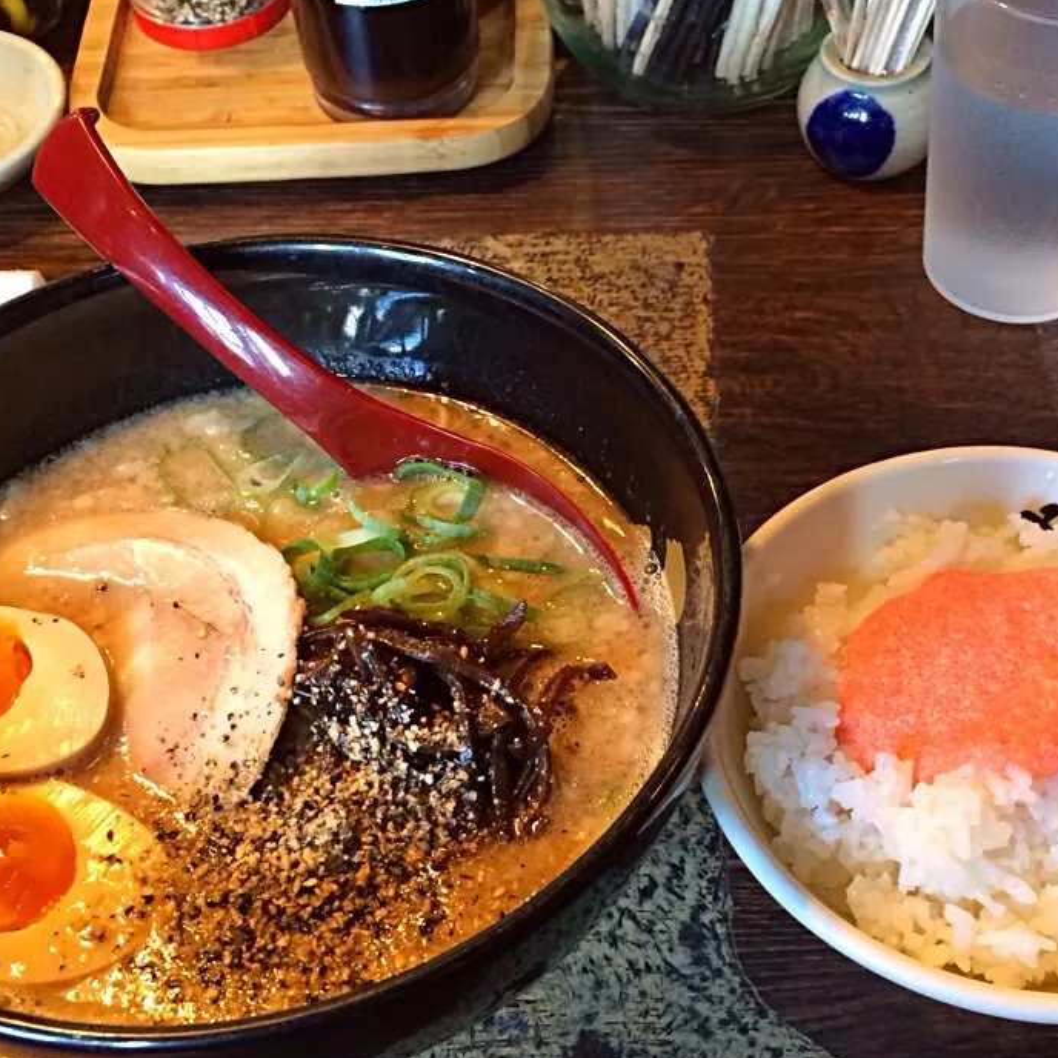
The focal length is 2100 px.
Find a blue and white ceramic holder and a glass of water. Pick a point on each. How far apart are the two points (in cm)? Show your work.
Blue and white ceramic holder: pixel (865, 116), depth ≈ 61.8 cm
Glass of water: pixel (1052, 82), depth ≈ 55.4 cm
Offset across the image ≈ 4.1 cm
Depth offset = 61.8 − 55.4 = 6.4 cm
Distance = √(offset across the image² + depth offset²) = √(4.1² + 6.4²) = 7.6 cm
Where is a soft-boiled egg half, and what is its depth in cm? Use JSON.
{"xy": [19, 883], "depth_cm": 46.3}
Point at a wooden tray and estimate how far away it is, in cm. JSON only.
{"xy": [282, 106], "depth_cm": 66.2}
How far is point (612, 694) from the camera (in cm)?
49.3
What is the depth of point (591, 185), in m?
0.647
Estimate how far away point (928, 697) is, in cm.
48.9
